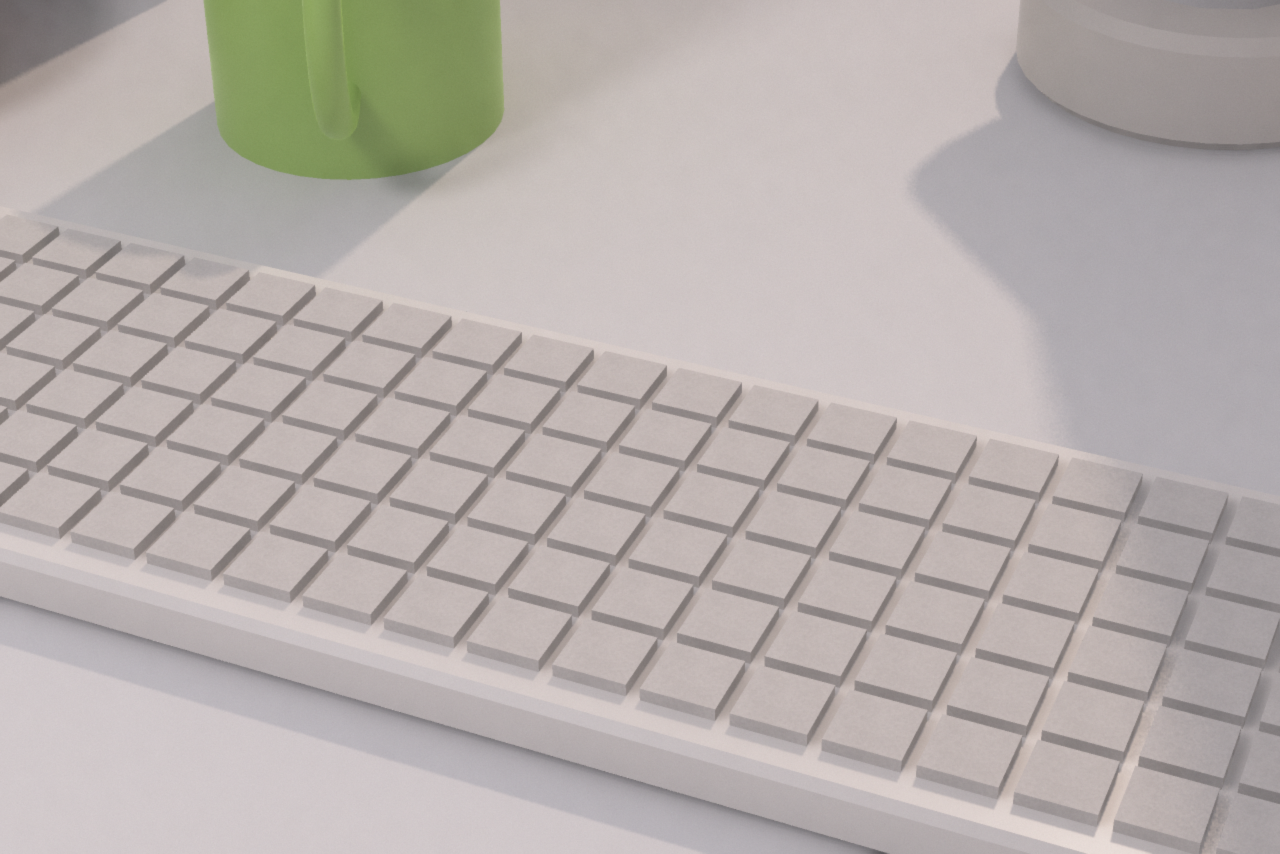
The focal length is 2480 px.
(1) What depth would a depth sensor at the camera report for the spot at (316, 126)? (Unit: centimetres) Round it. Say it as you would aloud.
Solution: Sixty-nine centimetres.
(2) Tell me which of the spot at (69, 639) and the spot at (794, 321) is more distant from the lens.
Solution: The spot at (794, 321).
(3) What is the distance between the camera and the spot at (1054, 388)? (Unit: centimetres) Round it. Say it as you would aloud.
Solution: Sixty-one centimetres.
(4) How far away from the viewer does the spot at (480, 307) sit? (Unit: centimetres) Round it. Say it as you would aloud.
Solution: Sixty-four centimetres.
